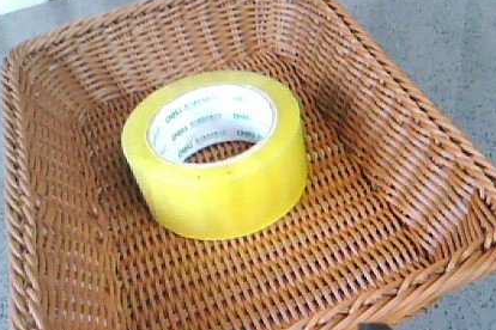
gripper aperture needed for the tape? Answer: 10 centimetres
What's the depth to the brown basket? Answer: 33 centimetres
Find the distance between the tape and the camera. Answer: 33 centimetres
